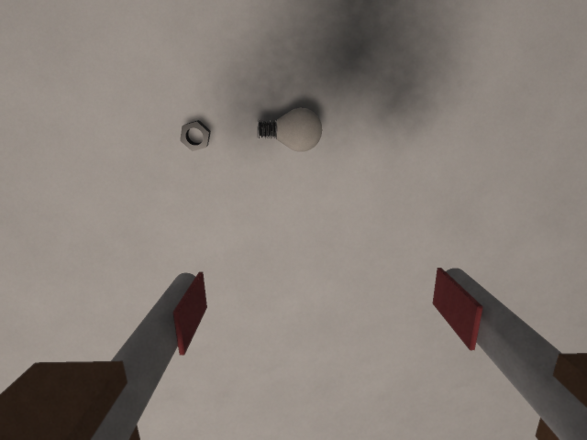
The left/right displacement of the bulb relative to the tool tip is 10 mm to the left.
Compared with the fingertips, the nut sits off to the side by 89 mm to the left.
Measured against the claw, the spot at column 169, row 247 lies left.
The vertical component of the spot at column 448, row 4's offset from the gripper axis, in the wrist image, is 148 mm up.
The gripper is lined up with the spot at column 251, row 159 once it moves 44 mm to the left and 39 mm up.
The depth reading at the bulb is 209 mm.
